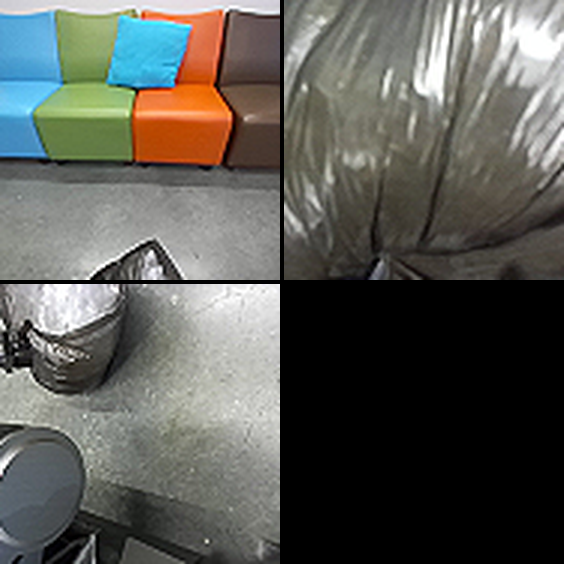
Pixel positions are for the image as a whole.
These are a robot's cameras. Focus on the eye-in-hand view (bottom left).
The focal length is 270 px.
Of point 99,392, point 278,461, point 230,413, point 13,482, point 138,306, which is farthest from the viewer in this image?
point 99,392

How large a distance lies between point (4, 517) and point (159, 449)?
297 mm

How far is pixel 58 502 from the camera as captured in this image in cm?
30.2

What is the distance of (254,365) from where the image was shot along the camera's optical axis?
0.40 meters

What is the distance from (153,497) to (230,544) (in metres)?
0.16

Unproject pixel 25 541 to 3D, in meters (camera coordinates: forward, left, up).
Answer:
(0.278, 0.118, -0.121)

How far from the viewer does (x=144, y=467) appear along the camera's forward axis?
52.4 cm

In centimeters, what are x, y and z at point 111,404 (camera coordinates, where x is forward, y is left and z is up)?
(57.2, 6.0, 4.1)

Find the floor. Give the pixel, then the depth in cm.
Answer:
[251,395], 40.2 cm

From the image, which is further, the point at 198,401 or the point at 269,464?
the point at 198,401

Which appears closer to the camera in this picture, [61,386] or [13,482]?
[13,482]

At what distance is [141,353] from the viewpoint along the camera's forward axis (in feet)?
1.71

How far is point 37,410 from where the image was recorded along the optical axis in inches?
29.21

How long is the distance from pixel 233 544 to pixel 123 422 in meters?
0.29

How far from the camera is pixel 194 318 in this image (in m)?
0.45

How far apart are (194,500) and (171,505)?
0.168 ft

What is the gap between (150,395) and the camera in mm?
511

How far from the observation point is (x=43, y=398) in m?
0.72
